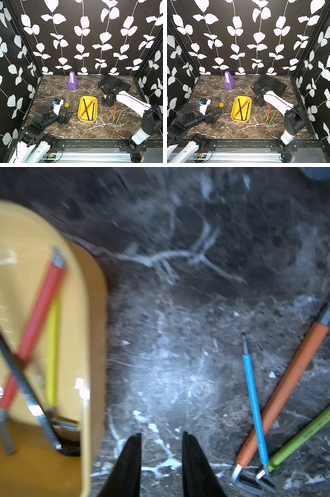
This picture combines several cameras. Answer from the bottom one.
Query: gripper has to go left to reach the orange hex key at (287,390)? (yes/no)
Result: No.
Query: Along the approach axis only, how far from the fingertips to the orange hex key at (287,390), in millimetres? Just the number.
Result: 77
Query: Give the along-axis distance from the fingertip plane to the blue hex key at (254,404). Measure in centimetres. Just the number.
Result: 7.9
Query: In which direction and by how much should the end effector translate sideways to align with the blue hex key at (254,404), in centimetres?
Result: right: 9.7
